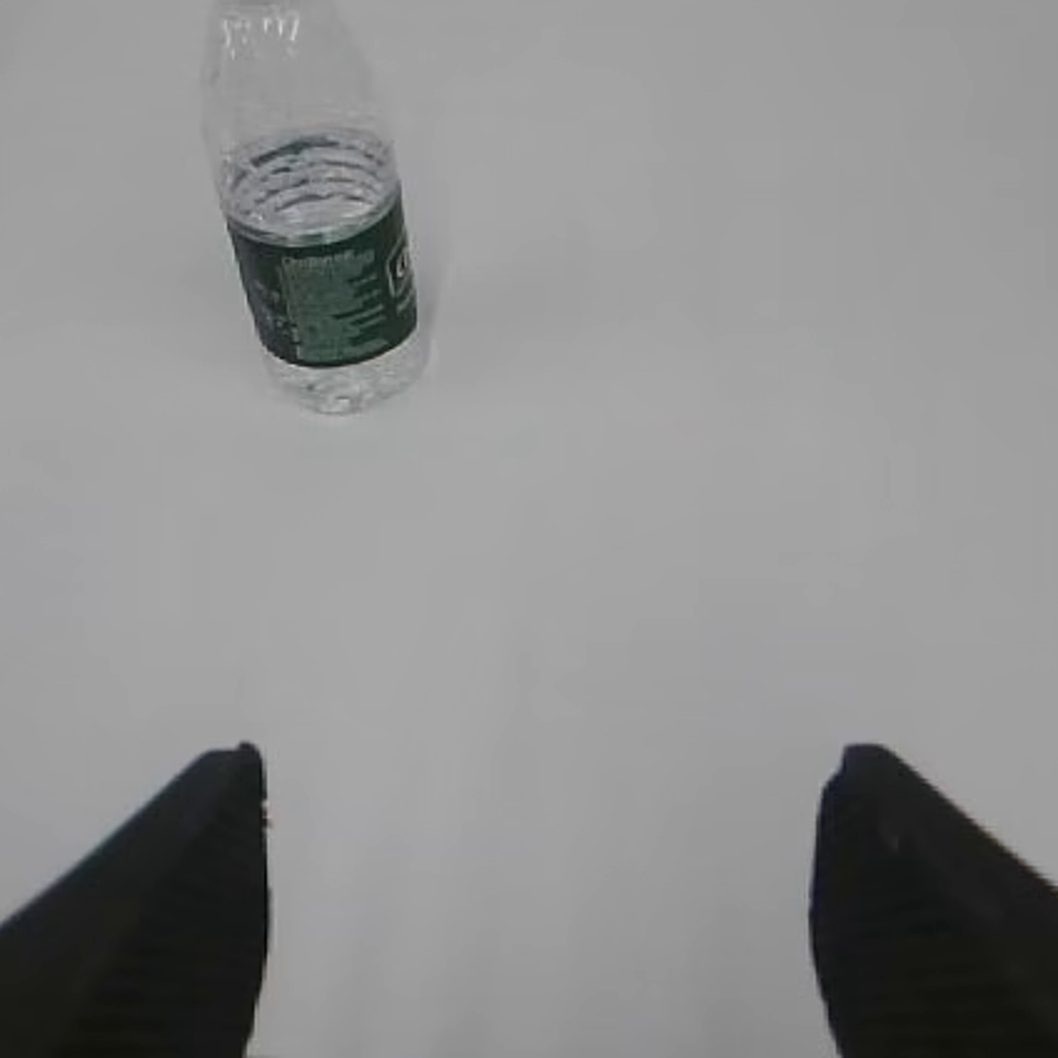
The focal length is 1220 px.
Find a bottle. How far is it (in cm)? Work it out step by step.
Position in the image: (298, 131)
Edges: (224, 209), (394, 170)
Size in the image = √((394 − 224)² + (209 − 170)²) = 174 px
Real size ≈ 5.6 cm
Distance = focal length × real size / size in the image = 1220 × 5.6 / 174 = 39.3 cm
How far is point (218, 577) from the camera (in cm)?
40.9
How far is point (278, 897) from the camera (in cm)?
34.4
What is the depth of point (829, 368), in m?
0.47
